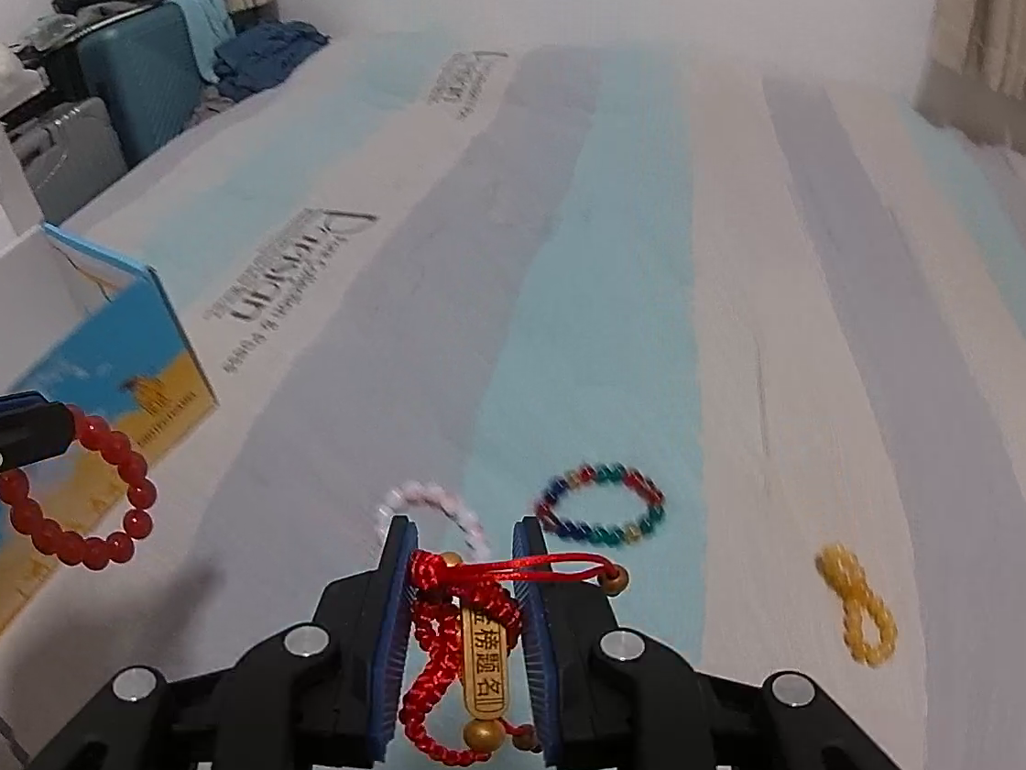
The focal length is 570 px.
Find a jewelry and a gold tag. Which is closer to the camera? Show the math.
Jewelry: at (590, 477), depth: about 32.8 cm
Gold tag: at (483, 675), depth: about 10.4 cm
Comparison: 10.4 < 32.8
Closer: gold tag
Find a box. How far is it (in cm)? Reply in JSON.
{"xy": [55, 314], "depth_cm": 42.6}
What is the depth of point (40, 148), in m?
0.668
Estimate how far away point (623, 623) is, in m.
0.266
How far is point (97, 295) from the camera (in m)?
0.385
